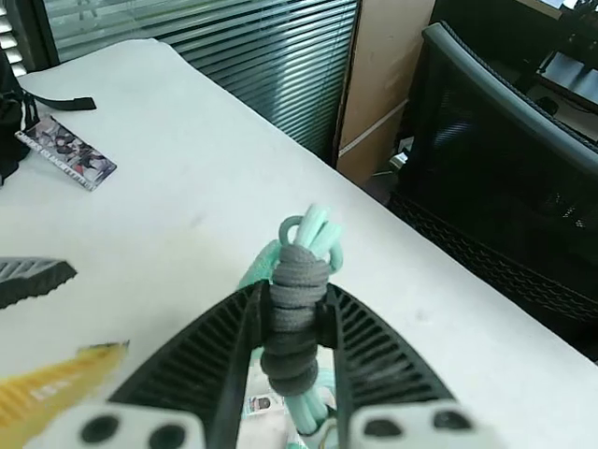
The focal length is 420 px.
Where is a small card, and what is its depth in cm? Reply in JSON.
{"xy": [66, 149], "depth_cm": 49.5}
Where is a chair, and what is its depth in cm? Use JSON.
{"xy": [505, 169], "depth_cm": 52.0}
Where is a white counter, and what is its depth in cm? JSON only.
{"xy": [139, 187], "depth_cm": 50.9}
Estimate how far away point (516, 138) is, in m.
0.467
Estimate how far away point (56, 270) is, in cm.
16.3
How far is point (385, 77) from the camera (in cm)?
118.8
